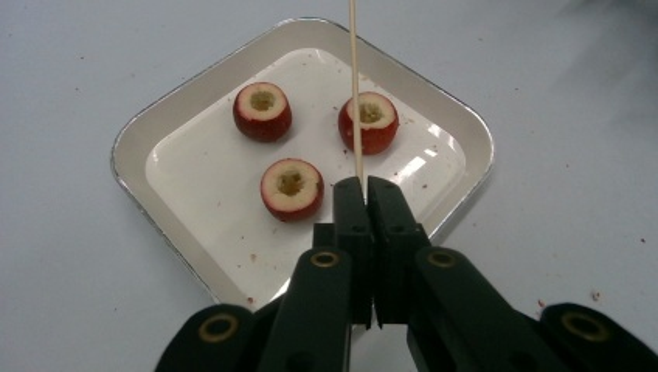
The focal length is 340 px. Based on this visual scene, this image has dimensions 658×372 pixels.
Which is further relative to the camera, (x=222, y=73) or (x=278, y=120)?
(x=222, y=73)

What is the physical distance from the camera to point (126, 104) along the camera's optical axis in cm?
20.2

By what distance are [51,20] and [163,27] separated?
0.270ft

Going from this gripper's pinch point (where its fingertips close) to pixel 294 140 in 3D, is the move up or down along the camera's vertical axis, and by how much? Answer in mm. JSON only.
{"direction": "up", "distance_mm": 33}

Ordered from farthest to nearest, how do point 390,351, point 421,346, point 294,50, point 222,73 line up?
point 294,50, point 222,73, point 390,351, point 421,346

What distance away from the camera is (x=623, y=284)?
150 millimetres

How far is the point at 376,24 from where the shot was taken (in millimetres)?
234

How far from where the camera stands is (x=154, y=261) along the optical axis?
0.158m

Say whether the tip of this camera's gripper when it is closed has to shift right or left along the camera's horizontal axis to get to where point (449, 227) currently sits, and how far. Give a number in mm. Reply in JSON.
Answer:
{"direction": "right", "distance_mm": 49}

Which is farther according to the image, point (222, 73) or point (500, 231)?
point (222, 73)

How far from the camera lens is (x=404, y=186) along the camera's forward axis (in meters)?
0.171

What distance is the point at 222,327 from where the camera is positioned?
5.6 centimetres

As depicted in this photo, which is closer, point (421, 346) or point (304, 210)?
point (421, 346)

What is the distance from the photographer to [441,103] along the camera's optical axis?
18.1 cm

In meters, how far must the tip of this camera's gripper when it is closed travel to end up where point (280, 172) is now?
0.053

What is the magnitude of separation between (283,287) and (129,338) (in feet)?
0.223

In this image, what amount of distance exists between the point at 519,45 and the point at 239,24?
19.0 centimetres

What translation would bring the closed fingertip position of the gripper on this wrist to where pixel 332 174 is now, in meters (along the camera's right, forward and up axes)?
(-0.008, 0.061, 0.014)

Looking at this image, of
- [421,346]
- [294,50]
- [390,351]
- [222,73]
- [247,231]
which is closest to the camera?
[421,346]

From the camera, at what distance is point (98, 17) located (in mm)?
240

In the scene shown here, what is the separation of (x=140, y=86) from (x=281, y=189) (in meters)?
0.129

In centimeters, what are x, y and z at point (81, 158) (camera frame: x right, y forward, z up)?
(-13.7, 18.5, 1.5)

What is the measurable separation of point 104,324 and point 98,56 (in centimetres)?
17.4

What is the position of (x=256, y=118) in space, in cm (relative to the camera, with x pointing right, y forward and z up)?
(-3.6, 16.7, 3.4)

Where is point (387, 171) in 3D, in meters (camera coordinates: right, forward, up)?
(0.030, 0.175, 0.008)

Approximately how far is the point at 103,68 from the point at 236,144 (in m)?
0.115

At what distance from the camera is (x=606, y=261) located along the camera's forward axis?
0.155m
